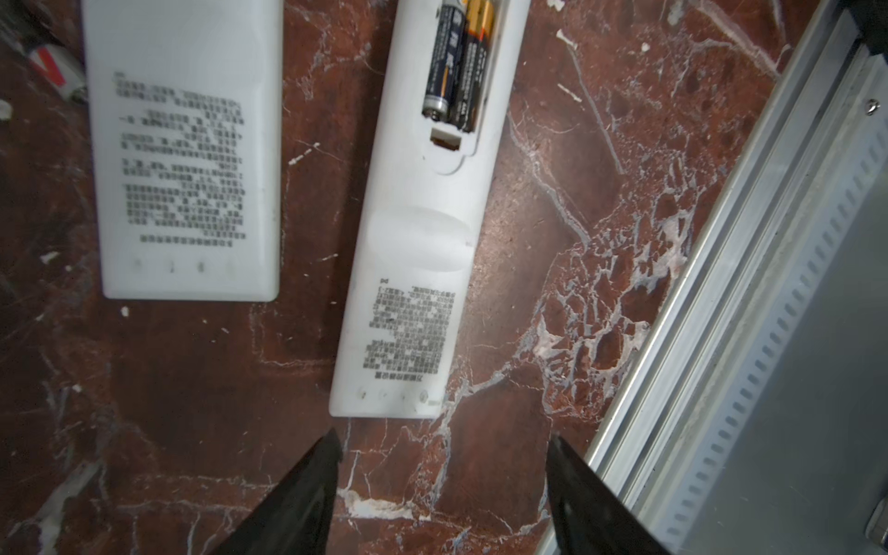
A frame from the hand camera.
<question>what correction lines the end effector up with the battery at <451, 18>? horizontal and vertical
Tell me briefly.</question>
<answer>The offset is 5 mm right and 115 mm up.</answer>
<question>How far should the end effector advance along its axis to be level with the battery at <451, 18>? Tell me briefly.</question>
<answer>About 75 mm, forward only.</answer>
